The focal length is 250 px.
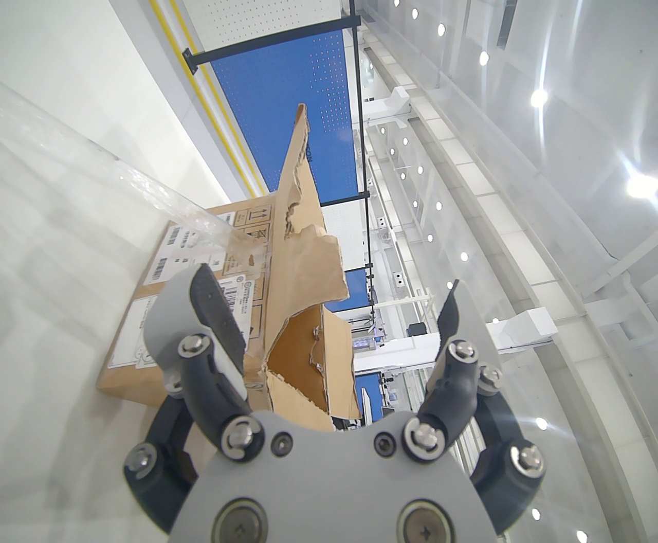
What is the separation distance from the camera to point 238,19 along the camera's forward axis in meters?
1.450

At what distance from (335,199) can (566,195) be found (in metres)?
4.566

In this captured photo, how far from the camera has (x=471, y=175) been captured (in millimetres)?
5877

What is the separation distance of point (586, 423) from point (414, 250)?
5215mm

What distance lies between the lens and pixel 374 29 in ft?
29.278

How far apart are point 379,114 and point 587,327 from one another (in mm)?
7390

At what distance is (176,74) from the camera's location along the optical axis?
1.428 m

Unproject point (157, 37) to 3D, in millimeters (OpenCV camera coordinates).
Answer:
(-1012, -1328, 1265)

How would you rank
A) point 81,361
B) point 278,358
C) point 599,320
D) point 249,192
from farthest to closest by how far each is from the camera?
point 599,320
point 249,192
point 278,358
point 81,361

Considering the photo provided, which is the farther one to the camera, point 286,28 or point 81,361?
point 286,28

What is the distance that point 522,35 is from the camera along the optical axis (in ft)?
14.185

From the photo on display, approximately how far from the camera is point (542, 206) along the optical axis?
15.702ft

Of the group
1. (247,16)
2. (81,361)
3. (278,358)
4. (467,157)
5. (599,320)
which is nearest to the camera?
(81,361)

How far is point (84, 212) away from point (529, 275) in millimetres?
5957

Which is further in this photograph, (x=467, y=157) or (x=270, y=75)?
(x=467, y=157)

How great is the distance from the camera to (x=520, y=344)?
4282 mm

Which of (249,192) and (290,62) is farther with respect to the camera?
(249,192)

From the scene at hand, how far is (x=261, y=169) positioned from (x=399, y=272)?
218.93 inches

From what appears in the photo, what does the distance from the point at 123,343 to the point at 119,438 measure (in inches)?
3.59

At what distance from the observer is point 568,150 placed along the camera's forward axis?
13.323 ft

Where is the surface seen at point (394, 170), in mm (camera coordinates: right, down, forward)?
(1981, -3388, 8206)

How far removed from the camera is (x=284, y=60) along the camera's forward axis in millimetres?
1667

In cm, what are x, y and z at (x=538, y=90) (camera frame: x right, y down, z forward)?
(390.1, -349.5, 433.1)
